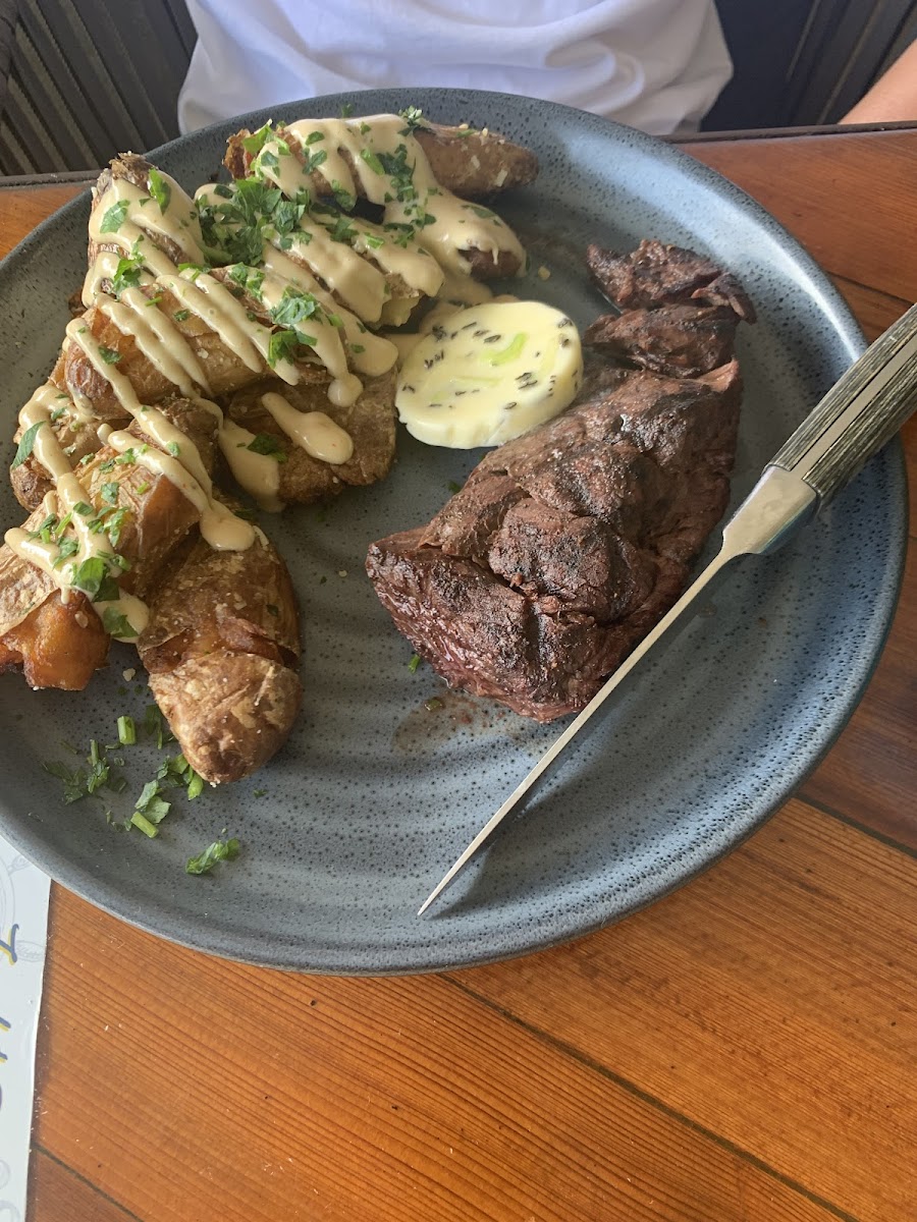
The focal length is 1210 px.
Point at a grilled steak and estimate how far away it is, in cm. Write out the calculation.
Pixel: (583, 503)
Opposite edges: (463, 686), (730, 280)
Apparent span = sqrt((730 - 463)^2 + (686 - 280)^2) = 486 px
Physical span: about 13.4 cm
Distance = focal length * physical span / apparent span = 1210 * 13.4 / 486 = 33.4 cm
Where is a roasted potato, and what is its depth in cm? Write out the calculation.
Pixel: (445, 158)
Opposite edges: (225, 155), (536, 163)
Apparent span = sqrt((536 - 225)^2 + (163 - 155)^2) = 311 px
Physical span: about 10.3 cm
Distance = focal length * physical span / apparent span = 1210 * 10.3 / 311 = 40.1 cm
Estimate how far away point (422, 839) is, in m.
0.33
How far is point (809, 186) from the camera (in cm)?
41.3
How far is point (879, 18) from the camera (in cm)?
48.8
